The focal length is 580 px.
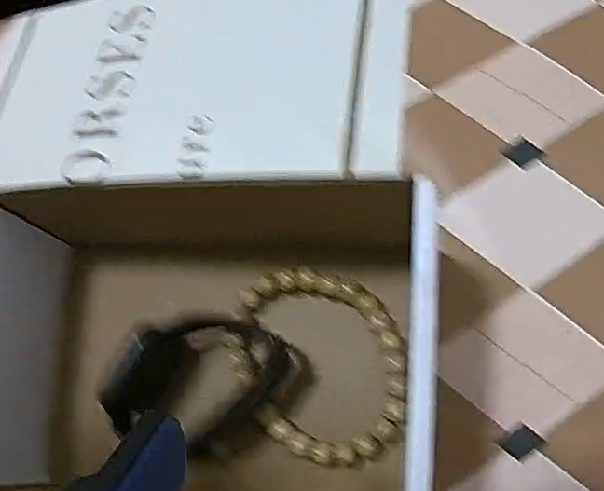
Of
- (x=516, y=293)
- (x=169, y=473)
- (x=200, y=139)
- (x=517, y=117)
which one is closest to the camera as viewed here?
(x=169, y=473)

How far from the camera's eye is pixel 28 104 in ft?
1.018

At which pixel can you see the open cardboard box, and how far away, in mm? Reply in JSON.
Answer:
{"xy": [423, 371], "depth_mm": 145}

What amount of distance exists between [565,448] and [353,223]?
0.381 ft

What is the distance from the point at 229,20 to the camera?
29.0cm

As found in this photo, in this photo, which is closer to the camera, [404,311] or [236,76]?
[404,311]

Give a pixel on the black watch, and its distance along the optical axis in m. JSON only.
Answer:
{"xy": [199, 375], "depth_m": 0.233}

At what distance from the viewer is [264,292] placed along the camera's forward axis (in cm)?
23.1

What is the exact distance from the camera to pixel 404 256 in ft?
0.732

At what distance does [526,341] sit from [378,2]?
0.591 ft

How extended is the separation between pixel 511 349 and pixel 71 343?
0.194m

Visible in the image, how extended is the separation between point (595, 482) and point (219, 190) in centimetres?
17.2

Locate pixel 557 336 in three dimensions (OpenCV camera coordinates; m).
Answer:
(0.097, 0.035, 0.203)

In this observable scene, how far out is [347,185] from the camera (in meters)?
0.172

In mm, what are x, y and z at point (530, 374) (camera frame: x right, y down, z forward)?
(86, 49, 202)

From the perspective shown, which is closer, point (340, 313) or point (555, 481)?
point (555, 481)

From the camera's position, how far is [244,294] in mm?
234

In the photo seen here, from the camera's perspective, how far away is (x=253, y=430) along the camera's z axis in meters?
0.220

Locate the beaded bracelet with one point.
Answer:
(348, 365)

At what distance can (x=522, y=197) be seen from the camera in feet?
0.734
